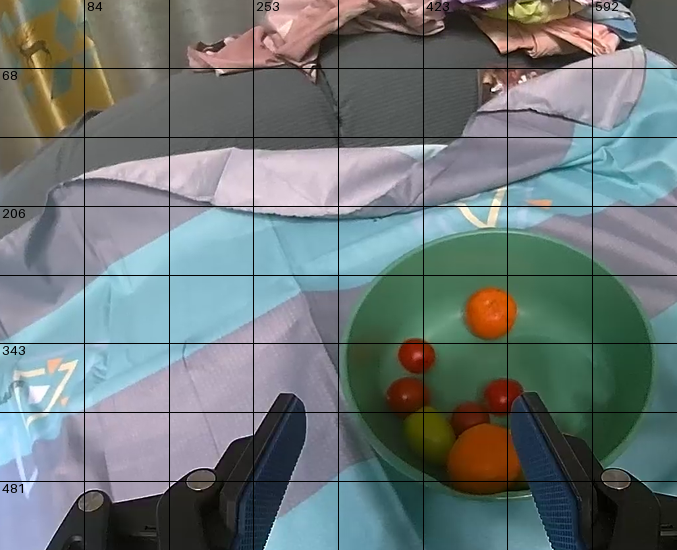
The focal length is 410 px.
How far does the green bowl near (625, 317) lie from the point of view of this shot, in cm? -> 22.7 cm
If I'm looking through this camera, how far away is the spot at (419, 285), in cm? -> 31.1 cm
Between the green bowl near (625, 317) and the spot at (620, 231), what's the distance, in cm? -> 20.3 cm
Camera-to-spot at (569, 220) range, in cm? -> 39.4 cm
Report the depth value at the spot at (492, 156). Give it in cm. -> 47.2 cm
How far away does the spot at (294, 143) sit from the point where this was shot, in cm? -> 54.0 cm
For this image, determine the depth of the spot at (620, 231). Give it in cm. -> 37.2 cm
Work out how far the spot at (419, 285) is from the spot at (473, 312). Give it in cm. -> 4.9 cm
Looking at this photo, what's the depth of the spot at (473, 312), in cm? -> 30.8 cm
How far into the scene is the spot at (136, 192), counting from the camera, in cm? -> 49.0 cm
